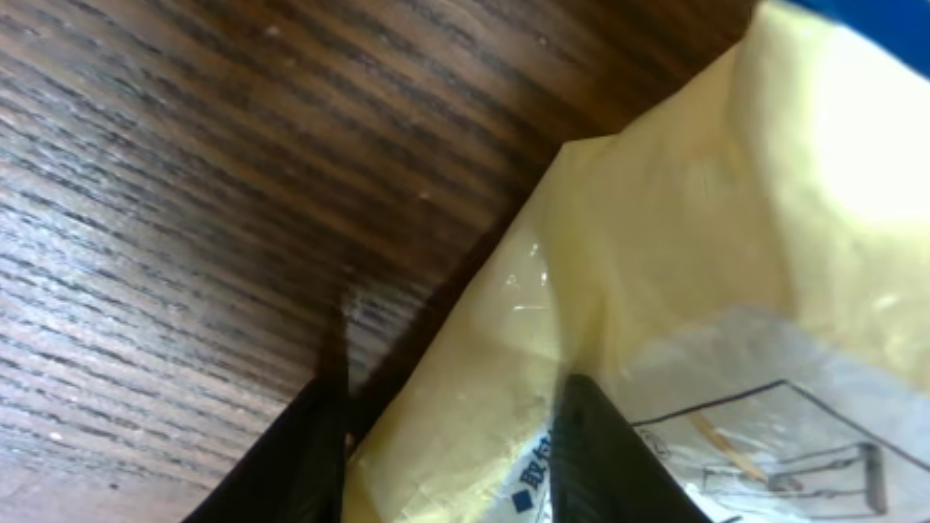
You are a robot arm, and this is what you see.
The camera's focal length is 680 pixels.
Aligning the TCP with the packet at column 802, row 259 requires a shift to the right.
